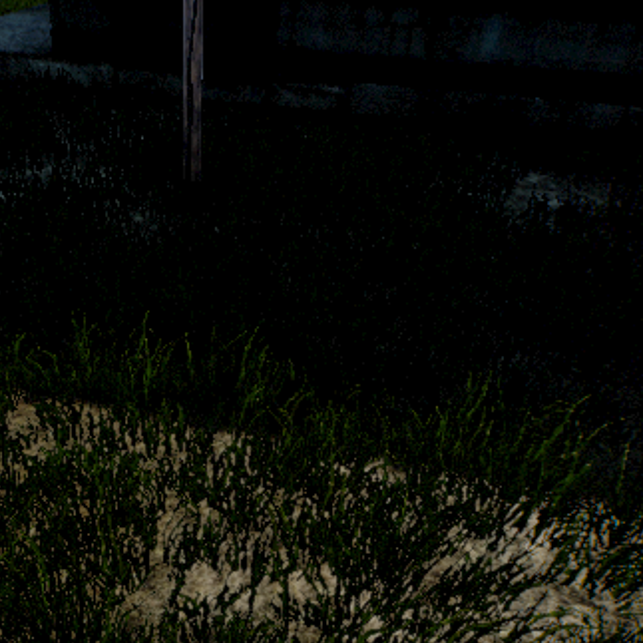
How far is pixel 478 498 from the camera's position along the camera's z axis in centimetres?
455

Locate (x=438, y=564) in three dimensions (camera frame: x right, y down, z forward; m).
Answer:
(0.68, 1.51, 4.03)

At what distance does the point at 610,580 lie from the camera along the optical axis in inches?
161

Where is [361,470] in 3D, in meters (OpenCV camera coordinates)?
(0.22, 1.00, 4.24)

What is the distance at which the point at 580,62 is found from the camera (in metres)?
11.6

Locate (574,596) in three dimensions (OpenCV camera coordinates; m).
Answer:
(1.44, 1.64, 4.01)

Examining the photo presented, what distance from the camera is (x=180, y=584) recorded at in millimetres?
3422

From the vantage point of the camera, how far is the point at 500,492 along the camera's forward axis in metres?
4.41

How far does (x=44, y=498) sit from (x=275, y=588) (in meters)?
1.62

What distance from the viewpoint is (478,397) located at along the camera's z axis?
514 cm

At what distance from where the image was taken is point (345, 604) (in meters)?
3.45

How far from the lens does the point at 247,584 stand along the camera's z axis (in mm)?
3661

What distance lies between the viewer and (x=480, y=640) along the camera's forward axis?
12.0ft
